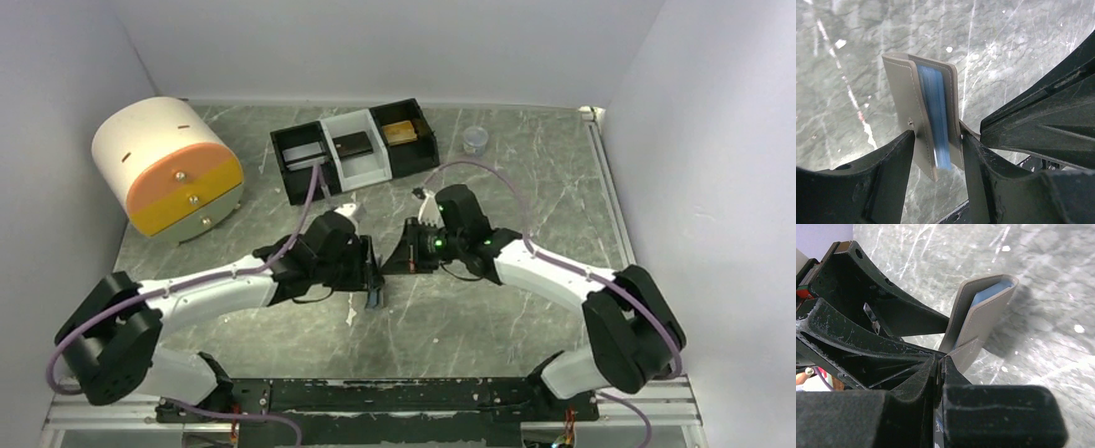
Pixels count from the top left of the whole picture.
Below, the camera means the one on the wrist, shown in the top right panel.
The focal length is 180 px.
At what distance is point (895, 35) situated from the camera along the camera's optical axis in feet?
0.600

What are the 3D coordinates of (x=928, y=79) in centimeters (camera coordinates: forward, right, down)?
(12.8, -1.2, -2.3)

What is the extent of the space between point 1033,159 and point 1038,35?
8.75 inches

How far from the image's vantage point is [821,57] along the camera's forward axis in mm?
158

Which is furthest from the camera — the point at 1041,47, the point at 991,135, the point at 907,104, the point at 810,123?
the point at 1041,47

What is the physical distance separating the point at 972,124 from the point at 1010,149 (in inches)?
5.47

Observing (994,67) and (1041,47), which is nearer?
(994,67)

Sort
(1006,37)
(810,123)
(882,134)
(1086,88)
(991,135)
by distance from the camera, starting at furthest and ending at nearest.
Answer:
(1006,37), (882,134), (810,123), (991,135), (1086,88)

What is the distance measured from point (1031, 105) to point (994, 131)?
0.026 m

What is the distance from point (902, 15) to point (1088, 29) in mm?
360

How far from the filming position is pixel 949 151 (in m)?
0.154

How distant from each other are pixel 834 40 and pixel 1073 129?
193 mm

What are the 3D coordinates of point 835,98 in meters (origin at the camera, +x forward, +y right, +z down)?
(0.169, -0.102, -0.014)

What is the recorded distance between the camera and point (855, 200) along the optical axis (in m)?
0.065

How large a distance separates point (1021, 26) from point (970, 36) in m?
0.093

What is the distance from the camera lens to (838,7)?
156mm

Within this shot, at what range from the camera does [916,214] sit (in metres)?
0.245

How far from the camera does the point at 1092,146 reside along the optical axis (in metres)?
0.103

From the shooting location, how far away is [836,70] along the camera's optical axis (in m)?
0.165

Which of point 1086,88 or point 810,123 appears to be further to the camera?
point 810,123

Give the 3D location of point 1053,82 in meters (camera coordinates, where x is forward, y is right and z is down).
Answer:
(0.098, 0.059, -0.016)

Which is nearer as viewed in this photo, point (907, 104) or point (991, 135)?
point (991, 135)

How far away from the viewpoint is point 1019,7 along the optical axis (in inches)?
9.93
